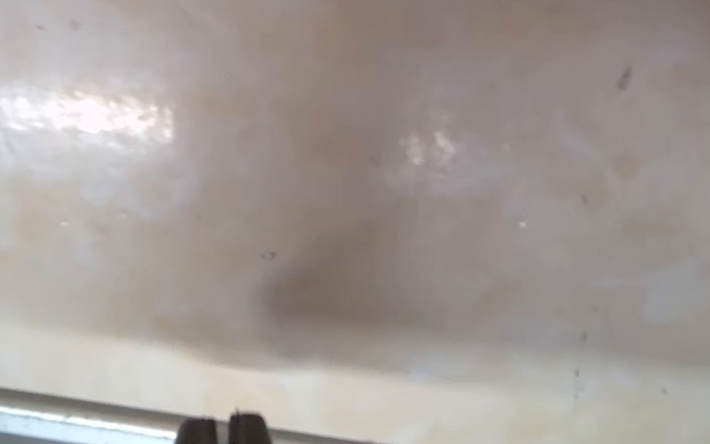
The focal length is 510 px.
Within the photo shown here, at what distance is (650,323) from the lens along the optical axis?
0.416 ft

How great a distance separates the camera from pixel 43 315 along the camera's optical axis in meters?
0.107

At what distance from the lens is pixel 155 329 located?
0.113m

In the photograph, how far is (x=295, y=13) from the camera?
8.5cm

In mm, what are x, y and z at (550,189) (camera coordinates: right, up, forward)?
(34, 6, 109)

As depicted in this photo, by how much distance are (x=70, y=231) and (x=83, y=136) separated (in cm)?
2.2

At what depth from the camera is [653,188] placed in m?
0.111

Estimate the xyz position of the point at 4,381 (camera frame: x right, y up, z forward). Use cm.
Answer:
(-8.9, -3.9, 11.5)

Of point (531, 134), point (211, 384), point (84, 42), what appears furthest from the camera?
point (211, 384)

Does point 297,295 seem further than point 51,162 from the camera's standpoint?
Yes

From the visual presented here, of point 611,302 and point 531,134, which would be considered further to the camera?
point 611,302

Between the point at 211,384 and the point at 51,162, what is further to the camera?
the point at 211,384

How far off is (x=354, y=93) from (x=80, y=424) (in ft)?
0.338

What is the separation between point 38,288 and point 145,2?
2.63 inches

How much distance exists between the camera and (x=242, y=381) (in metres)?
0.123

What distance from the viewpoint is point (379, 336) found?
121 mm

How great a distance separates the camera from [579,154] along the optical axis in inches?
4.17

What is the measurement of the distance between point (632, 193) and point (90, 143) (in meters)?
0.103

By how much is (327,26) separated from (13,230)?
0.077m

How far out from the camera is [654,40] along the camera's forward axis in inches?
3.84

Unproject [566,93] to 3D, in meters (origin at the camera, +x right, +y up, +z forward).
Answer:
(0.035, 0.021, 0.100)

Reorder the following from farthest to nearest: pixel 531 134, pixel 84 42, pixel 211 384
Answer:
1. pixel 211 384
2. pixel 531 134
3. pixel 84 42

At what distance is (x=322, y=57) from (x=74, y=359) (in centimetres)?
8.9
